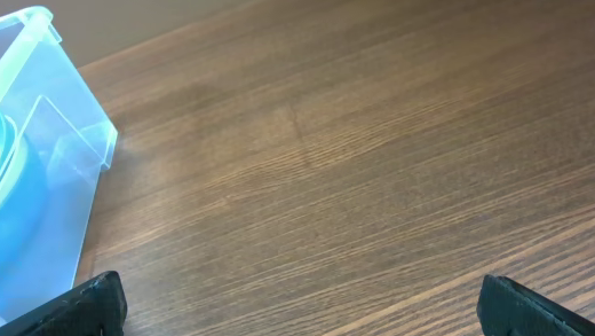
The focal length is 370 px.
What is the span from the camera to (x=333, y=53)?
40.7 centimetres

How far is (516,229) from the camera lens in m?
0.226

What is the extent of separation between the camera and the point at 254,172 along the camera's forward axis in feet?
1.049

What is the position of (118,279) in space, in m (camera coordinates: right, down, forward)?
(-0.044, 0.027, 0.094)

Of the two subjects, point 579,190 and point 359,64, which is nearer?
point 579,190

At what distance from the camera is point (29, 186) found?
0.883ft

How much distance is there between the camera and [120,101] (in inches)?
18.25

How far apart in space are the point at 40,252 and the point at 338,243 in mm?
210

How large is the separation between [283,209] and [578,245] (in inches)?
7.50

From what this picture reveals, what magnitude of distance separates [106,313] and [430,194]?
0.723 feet

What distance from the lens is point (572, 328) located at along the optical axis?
64 mm

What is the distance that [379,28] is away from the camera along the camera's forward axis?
41.8 centimetres

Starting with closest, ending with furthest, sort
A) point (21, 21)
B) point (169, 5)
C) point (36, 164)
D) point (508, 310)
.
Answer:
1. point (508, 310)
2. point (36, 164)
3. point (21, 21)
4. point (169, 5)

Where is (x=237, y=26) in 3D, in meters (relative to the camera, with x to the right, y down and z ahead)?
(-0.083, -0.197, 0.515)

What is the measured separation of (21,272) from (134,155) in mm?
157

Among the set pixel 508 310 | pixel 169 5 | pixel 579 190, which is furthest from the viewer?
pixel 169 5

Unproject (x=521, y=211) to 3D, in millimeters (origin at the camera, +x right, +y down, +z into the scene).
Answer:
(144, 28, 232)

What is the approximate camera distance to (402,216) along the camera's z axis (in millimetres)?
254

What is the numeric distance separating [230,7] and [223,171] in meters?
0.343

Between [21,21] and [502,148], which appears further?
[21,21]

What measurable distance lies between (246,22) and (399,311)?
1.429ft

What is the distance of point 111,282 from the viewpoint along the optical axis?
0.091 meters
